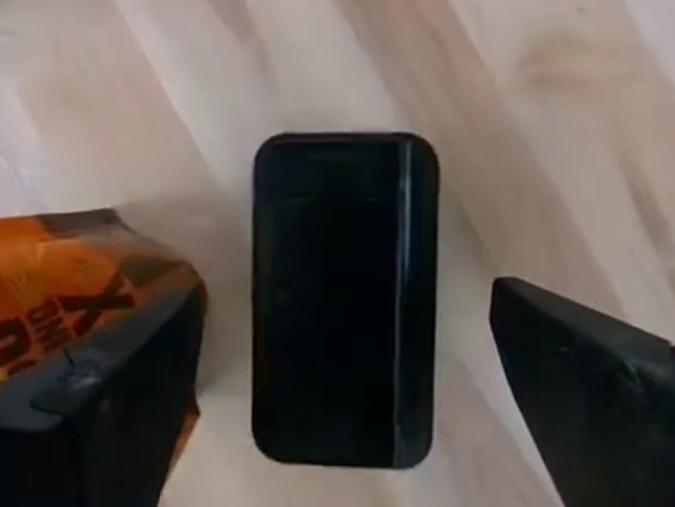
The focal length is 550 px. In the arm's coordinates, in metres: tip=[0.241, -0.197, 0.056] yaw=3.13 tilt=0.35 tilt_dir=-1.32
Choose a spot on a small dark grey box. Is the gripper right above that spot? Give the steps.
Small dark grey box: at (344, 295)
Going straight down, the gripper lands at: (350, 301)
Offset right in the picture: about 0.000 m
Offset up in the picture: about 0.005 m
Picture right, in the arm's axes = (cos(yaw), sin(yaw)) = (cos(3.13), sin(3.13)) = (-1.000, 0.012)
Picture up, in the arm's axes = (-sin(yaw), cos(yaw)) = (-0.012, -1.000)
Move = offset right * picture right + offset up * picture up = 0.000 * (-1.000, 0.012) + 0.005 * (-0.012, -1.000) = (0.000, -0.005) m
Goal = tip + move = (0.241, -0.197) + (0.000, -0.005) = (0.241, -0.202) m
Distance to move = sqrt(0.000^2 + (-0.005)^2) = 0.005 m
Lined up (within 0.02 m)? 0.005 < 0.02, so yes
